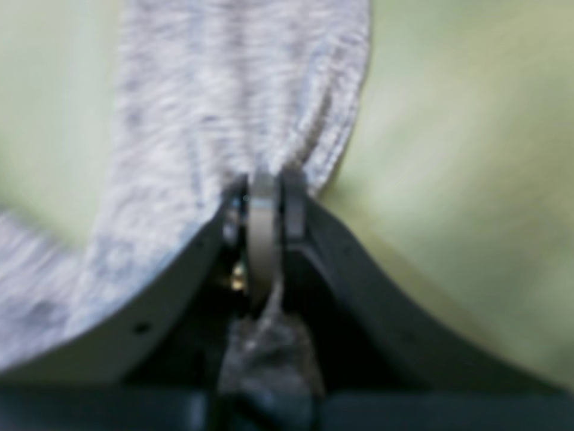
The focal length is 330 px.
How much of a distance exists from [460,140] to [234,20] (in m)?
0.101

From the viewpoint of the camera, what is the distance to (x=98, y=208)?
0.385ft

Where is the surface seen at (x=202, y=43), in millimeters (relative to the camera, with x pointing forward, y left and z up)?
(131, 34, 69)

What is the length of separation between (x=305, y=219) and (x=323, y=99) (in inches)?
2.29

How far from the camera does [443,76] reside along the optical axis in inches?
5.13

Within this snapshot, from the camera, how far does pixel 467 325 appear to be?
0.407 ft

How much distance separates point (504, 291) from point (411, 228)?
4.1 cm

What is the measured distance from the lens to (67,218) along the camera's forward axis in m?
0.120

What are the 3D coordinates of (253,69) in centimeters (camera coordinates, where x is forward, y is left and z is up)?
(12.8, 1.3, 5.7)

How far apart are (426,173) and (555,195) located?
49 millimetres

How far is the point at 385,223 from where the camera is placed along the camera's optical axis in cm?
12.6

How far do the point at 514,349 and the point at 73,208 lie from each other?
173 mm

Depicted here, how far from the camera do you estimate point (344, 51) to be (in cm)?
13.0

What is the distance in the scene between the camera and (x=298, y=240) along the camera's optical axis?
0.089 meters

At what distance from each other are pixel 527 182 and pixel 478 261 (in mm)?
36

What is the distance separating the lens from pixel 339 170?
12.8 cm

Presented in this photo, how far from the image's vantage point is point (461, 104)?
5.10 inches

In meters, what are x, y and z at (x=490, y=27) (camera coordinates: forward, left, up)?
(0.132, -0.080, 0.074)
